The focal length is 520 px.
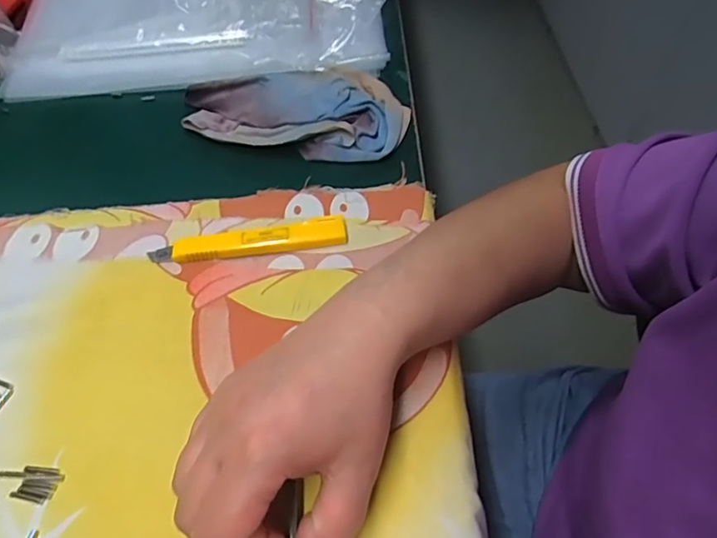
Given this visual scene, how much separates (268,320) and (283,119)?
0.17m

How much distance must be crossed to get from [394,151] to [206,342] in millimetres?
203

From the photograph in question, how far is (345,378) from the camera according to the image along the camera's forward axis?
8.83 inches

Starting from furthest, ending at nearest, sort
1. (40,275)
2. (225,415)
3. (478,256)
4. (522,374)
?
(522,374) > (40,275) > (478,256) > (225,415)

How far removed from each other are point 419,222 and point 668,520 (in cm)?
22.2

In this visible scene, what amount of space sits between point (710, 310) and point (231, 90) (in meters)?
0.38

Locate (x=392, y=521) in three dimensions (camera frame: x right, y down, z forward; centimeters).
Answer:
(1.6, 12.0, 24.3)

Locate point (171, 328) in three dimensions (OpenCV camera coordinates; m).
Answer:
(-0.111, 0.036, 0.314)

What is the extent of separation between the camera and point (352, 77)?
17.26 inches

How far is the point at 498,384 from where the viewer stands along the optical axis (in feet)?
1.79

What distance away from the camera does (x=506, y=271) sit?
30.0 centimetres

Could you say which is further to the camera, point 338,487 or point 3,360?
point 3,360

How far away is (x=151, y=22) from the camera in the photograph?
0.47 metres

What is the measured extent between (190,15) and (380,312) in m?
0.37

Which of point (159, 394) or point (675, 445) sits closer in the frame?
point (675, 445)

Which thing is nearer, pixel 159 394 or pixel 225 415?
pixel 225 415

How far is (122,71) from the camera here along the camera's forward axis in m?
0.47

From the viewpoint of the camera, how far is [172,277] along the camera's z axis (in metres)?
0.34

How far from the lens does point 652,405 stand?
0.846 feet

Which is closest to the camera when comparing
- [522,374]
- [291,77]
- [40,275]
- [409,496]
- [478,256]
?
[409,496]

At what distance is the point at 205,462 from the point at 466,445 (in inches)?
5.26

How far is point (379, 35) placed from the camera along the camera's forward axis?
0.49m

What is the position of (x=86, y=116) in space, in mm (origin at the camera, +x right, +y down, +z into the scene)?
(-229, -129, 446)
